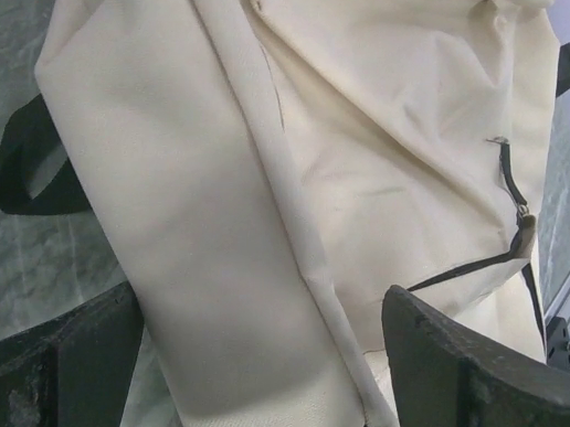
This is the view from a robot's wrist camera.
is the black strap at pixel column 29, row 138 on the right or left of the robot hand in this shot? left
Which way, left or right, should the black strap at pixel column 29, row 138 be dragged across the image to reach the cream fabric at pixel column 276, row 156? right
